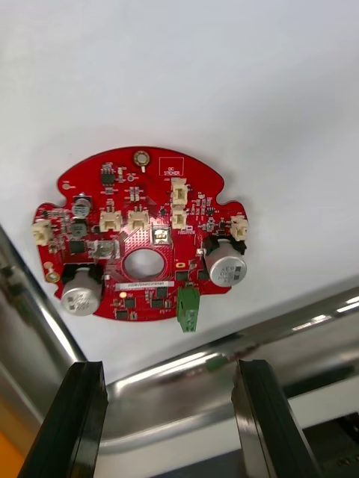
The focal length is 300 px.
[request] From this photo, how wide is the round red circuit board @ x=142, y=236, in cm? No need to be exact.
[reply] The round red circuit board @ x=142, y=236 has a width of 9 cm.
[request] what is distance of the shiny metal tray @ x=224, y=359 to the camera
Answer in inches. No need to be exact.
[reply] From the lens, the shiny metal tray @ x=224, y=359 is about 6 in away.
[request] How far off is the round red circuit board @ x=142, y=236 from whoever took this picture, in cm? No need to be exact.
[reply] The range from the camera to the round red circuit board @ x=142, y=236 is 13 cm.
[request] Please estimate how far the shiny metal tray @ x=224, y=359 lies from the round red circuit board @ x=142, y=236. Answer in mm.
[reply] The 3D distance between the shiny metal tray @ x=224, y=359 and the round red circuit board @ x=142, y=236 comes to 86 mm.
